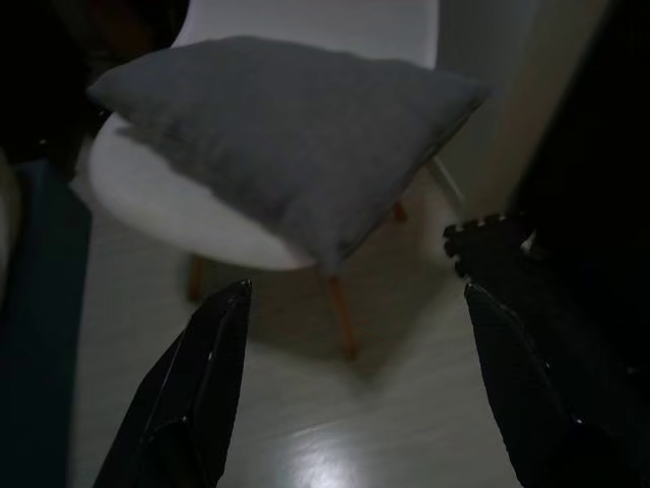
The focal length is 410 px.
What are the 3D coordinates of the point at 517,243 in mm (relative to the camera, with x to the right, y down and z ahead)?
(425, 11, 907)

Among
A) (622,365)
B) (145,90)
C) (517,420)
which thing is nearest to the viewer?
(517,420)

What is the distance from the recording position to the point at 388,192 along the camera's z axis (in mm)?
401

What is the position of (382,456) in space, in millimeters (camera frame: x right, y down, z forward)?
(104, 390, 737)

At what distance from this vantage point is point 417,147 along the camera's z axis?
42.0 cm

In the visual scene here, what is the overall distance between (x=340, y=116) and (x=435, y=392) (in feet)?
1.901

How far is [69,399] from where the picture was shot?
799 mm

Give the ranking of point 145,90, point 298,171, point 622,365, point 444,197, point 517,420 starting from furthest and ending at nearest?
point 444,197, point 622,365, point 145,90, point 298,171, point 517,420

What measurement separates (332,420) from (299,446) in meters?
0.075

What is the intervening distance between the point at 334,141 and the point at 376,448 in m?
0.586

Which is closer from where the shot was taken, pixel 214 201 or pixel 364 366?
pixel 214 201

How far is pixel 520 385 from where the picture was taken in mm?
81

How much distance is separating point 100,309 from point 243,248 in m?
0.589

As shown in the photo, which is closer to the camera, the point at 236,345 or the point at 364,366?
the point at 236,345

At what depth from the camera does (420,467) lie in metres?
0.728

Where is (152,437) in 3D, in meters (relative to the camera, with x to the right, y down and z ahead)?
(-0.026, 0.031, 0.063)

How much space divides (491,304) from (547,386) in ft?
0.091

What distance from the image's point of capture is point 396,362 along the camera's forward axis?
0.812 meters

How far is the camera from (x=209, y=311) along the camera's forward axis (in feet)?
0.300

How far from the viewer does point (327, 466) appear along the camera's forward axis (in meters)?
0.733

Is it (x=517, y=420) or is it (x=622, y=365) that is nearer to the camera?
(x=517, y=420)

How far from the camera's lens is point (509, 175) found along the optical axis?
34.29 inches

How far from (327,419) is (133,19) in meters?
0.967
